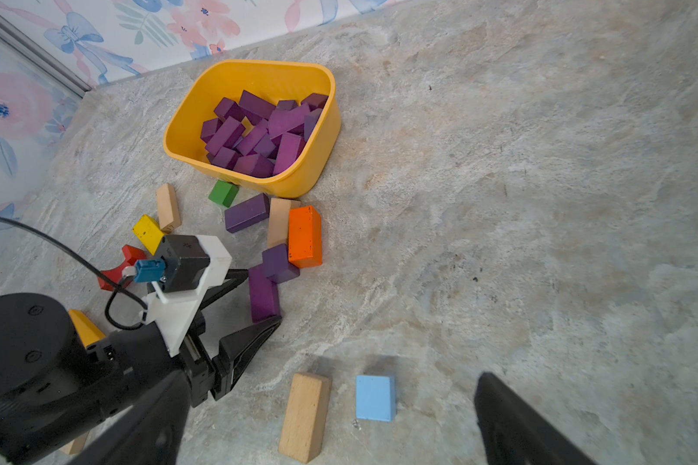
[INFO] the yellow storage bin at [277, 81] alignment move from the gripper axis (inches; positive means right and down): [-3.7, -2.6]
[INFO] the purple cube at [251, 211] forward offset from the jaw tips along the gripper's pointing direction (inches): 11.8
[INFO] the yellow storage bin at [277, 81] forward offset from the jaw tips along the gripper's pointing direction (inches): 16.1
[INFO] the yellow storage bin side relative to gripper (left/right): left
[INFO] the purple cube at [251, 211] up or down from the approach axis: down
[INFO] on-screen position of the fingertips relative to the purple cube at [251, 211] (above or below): below
